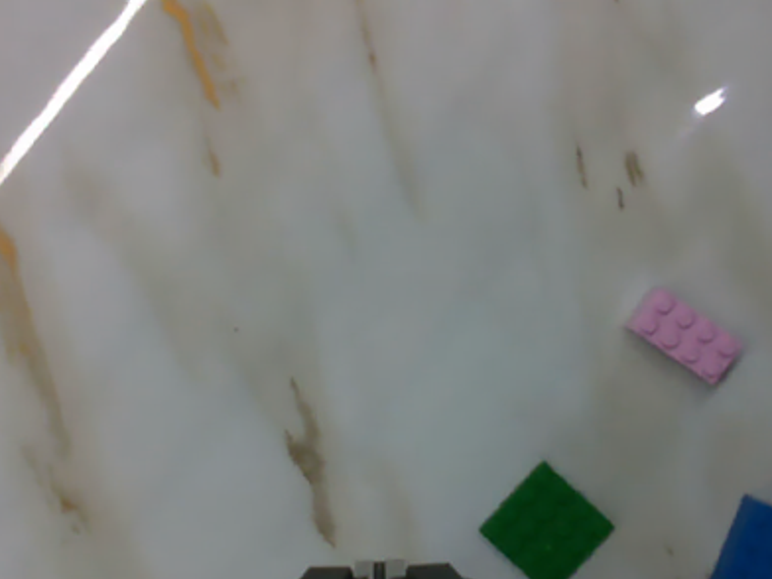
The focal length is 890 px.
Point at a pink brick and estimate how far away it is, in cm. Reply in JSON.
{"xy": [668, 321], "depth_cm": 28.7}
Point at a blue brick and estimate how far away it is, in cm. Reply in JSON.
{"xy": [765, 526], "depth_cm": 29.0}
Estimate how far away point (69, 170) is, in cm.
29.6
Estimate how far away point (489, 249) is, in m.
0.29
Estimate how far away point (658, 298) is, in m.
0.29
